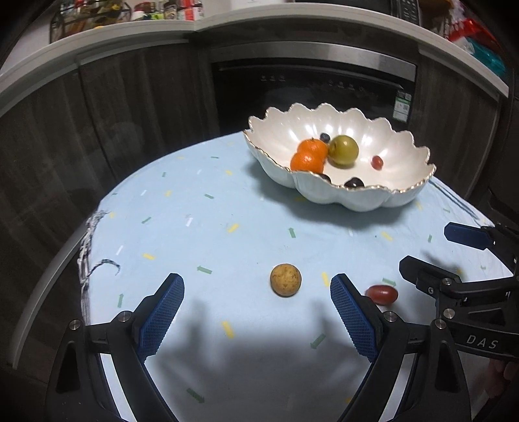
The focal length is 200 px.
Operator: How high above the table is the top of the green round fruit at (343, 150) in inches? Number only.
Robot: 2.1
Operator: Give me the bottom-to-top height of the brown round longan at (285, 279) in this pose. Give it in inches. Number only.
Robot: 0.8
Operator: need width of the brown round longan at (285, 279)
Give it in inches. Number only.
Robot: 1.0
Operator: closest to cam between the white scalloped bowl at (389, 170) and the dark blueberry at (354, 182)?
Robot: dark blueberry
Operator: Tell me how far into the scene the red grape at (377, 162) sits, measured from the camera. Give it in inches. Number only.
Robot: 10.4
